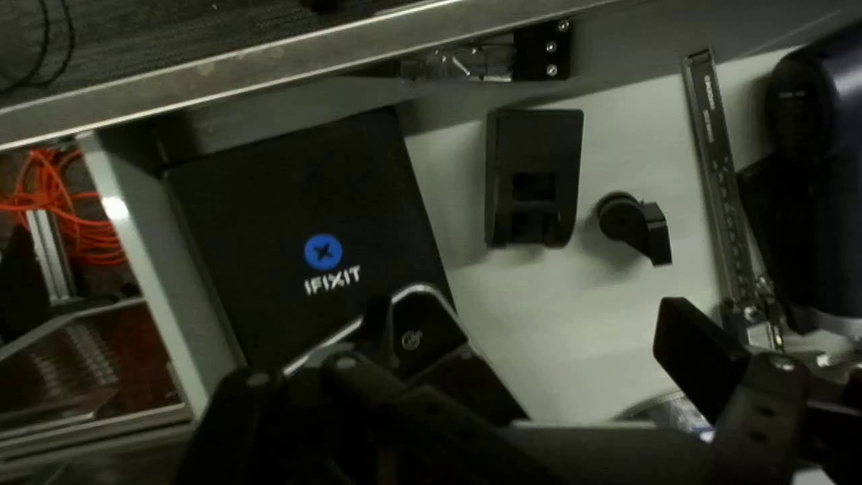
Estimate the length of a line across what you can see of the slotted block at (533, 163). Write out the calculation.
Real size: about 7.7 cm
Edges: (532, 245), (535, 110)
Size in pixels = sqrt((535 - 532)^2 + (245 - 110)^2) = 135 px
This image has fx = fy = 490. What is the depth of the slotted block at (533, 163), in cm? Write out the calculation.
Distance from the camera = focal length * real size / size in pixels = 490 * 7.7 / 135 = 27.9 cm
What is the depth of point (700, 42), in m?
0.283
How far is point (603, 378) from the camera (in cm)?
34.9
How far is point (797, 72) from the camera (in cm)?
25.8
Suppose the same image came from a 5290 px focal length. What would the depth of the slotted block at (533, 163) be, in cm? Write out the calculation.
Distance from the camera = focal length * real size / size in pixels = 5290 * 7.7 / 135 = 301.7 cm
